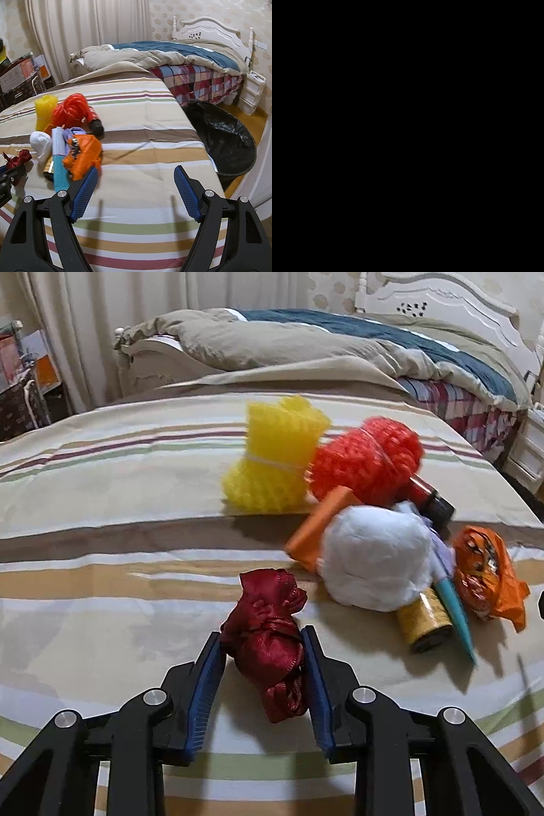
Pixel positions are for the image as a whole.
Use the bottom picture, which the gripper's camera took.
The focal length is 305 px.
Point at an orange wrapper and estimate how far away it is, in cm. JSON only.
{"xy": [487, 573], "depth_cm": 12.3}
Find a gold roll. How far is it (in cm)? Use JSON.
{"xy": [425, 623], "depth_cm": 12.0}
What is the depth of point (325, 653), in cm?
13.4
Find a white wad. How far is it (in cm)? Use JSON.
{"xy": [375, 559], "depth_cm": 12.3}
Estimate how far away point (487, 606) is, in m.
0.121
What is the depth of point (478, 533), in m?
0.132
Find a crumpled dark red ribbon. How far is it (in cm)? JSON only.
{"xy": [269, 653], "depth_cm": 9.8}
